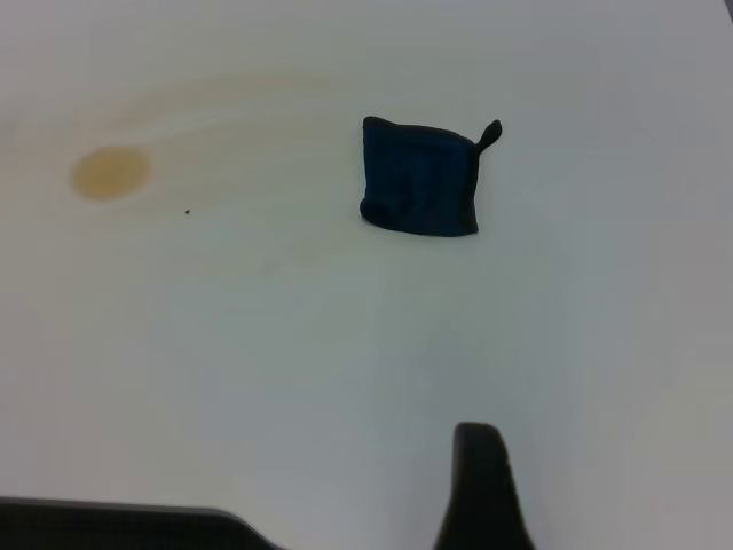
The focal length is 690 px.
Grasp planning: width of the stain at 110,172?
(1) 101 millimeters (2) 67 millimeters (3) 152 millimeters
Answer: (2) 67 millimeters
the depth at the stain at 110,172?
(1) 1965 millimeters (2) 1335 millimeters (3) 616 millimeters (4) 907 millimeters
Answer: (3) 616 millimeters
